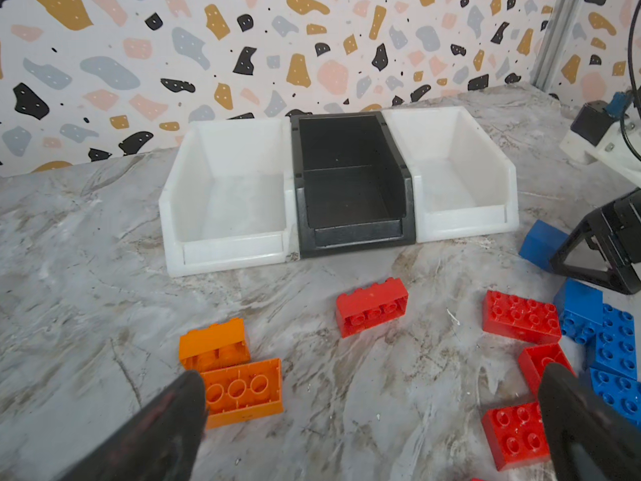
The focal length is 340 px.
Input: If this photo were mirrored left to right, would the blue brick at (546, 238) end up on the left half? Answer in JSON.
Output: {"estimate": "yes"}
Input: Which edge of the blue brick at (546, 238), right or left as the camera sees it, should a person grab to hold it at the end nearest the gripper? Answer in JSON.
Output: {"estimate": "left"}
